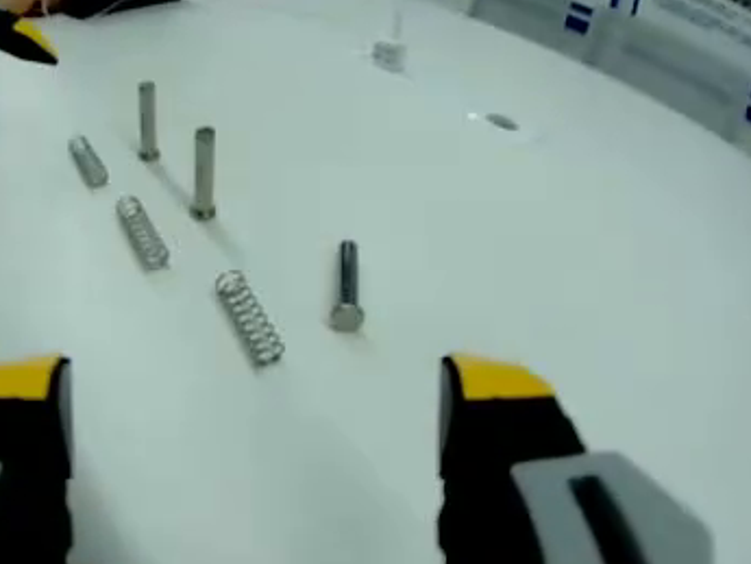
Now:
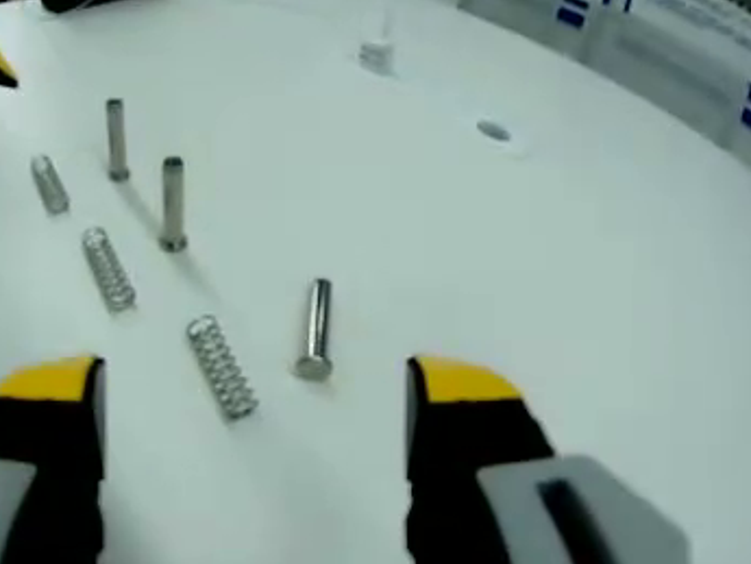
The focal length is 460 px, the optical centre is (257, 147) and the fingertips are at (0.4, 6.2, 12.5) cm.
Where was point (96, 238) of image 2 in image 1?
[131, 206]
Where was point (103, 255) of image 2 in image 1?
[138, 222]
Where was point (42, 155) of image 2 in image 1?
[79, 136]
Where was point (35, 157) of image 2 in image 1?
[73, 138]
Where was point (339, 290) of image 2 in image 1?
[365, 252]
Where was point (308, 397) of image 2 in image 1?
[337, 346]
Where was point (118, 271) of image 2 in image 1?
[152, 235]
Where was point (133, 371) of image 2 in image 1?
[163, 325]
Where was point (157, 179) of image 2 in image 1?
[189, 151]
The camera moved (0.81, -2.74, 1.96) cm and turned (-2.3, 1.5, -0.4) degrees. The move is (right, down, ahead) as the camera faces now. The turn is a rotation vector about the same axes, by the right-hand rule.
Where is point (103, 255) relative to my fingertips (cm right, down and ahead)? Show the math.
Same point in image 1: (138, 222)
Lens distortion: too large to triangulate
Estimated depth ≈ 23.8 cm
Right of the camera ≈ -8.5 cm
Down from the camera ≈ 6.0 cm
From the fingertips = (right, down, depth) - fingertips = (-8.5, 6.0, 23.8) - (0.4, 6.2, 12.5) = (-8.9, -0.2, 11.3) cm
If I closed now, would that point be between the fingertips? no
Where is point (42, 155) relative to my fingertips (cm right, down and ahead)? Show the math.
Same point in image 1: (79, 136)
Lens distortion: noticeable, but triangulation still works here
Without the rotation = (79, 136) rotated by (2.3, -1.5, 0.4) degrees = (65, 116)
Parallax in y = 116 - 155 = -39 px
Pixels from centre = 116 - 147 = -31 px
Depth = (focal length · move down - pixels from centre · move ahead) / parallax = (460 · (-2.74) - (-31) · 1.96) / (-39) = (-1260.4 - (-60.76)) / (-39) = -1199.64 / (-39) = 30.8 cm
Right of the camera ≈ -15.6 cm
Down from the camera ≈ 0.6 cm
From the fingertips = (right, down, depth) - fingertips = (-15.6, 0.6, 30.8) - (0.4, 6.2, 12.5) = (-16.0, -5.6, 18.3) cm
If I closed now, would that point be between the fingertips? no
